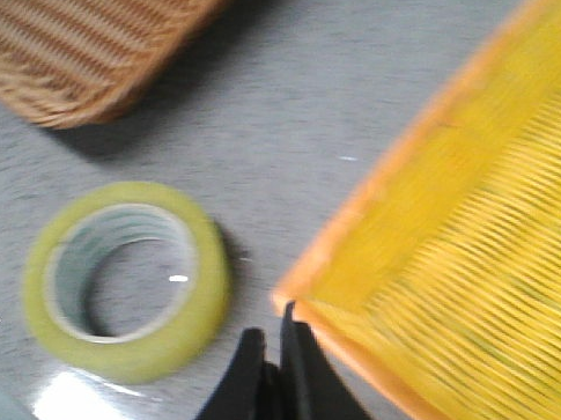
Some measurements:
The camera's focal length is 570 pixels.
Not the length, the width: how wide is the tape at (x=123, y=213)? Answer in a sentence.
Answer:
In reality, the tape at (x=123, y=213) is 115 mm wide.
